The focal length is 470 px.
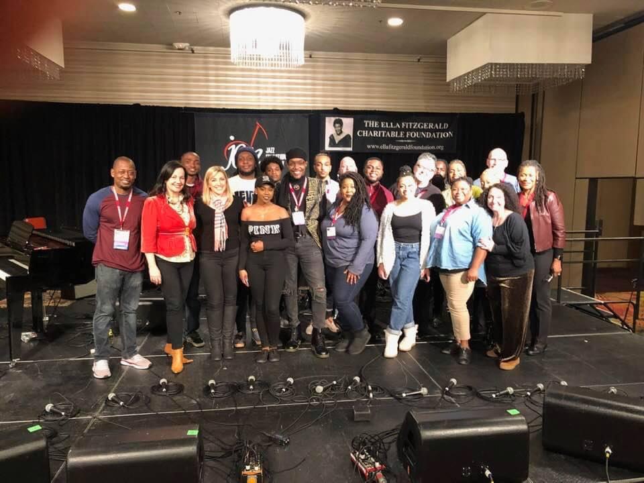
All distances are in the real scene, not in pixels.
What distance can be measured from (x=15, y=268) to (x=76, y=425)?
1.49 m

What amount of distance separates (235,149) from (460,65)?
124 inches

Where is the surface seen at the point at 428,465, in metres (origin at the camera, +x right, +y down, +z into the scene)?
(0.44, 0.94, 1.97)

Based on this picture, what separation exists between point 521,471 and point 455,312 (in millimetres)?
1455

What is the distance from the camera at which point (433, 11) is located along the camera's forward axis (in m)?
4.87

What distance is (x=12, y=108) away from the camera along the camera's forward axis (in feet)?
20.0

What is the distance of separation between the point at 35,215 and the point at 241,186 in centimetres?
414

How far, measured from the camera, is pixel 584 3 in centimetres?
465

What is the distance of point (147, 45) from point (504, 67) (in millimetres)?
4527

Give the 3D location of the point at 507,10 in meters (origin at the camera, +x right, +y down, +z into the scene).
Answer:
(1.88, -2.34, 4.77)

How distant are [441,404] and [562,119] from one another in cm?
540

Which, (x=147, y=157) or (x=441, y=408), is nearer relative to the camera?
(x=441, y=408)

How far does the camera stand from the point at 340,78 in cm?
683

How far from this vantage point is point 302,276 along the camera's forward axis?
3.75 m

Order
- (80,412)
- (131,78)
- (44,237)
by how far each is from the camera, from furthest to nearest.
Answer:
(131,78) > (44,237) > (80,412)

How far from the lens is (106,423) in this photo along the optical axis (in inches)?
105

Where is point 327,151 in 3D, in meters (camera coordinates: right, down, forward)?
(0.07, -1.29, 6.80)

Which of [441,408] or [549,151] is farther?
[549,151]

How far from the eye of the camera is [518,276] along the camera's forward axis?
3.20 m

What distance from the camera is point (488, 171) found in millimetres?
3535

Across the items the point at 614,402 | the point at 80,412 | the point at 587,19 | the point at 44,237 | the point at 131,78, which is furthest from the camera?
the point at 131,78

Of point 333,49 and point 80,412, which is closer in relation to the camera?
point 80,412

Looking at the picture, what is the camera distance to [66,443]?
2465 millimetres
